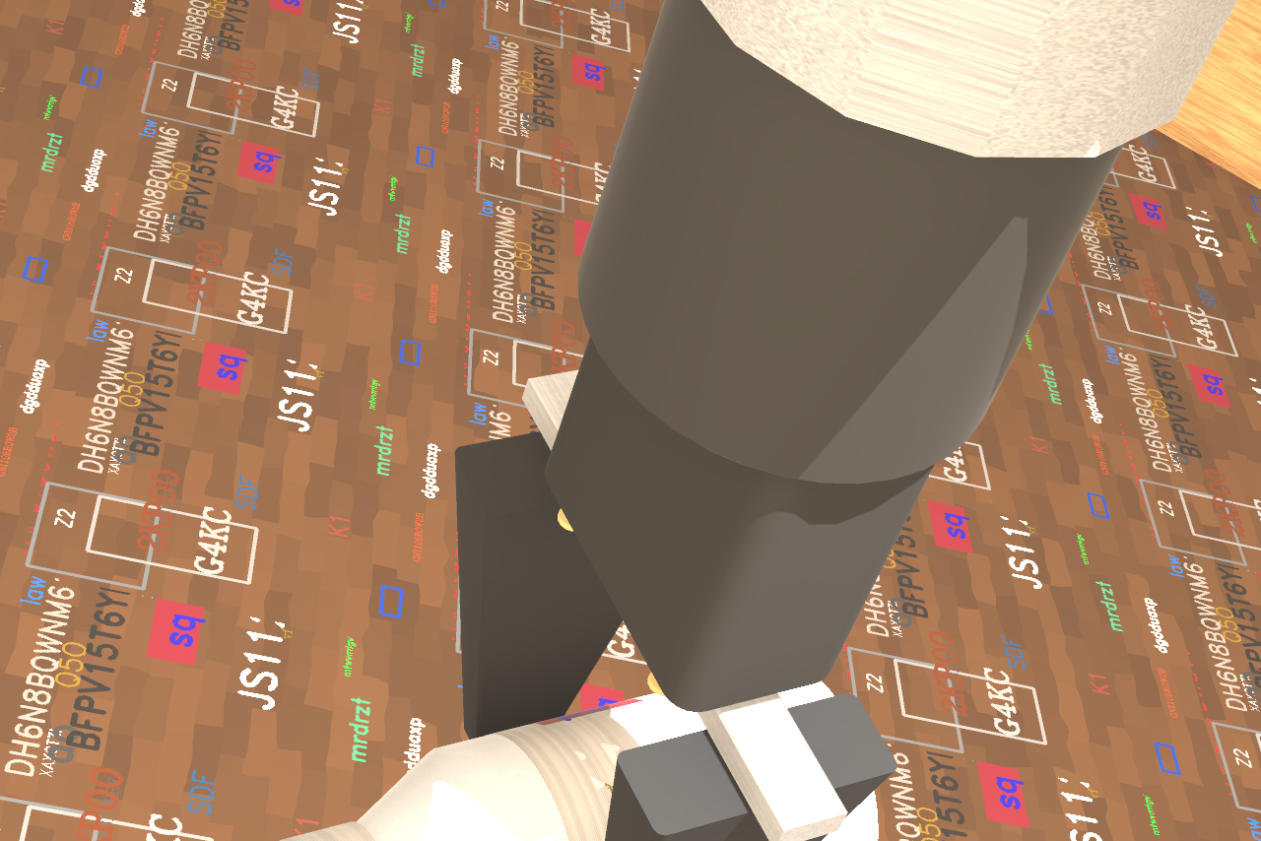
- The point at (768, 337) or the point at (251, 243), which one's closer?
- the point at (768, 337)
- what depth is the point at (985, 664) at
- 2.32 meters
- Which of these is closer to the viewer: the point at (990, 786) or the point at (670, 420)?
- the point at (670, 420)
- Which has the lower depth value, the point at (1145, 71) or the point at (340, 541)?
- the point at (1145, 71)
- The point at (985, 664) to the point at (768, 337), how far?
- 2.04 meters
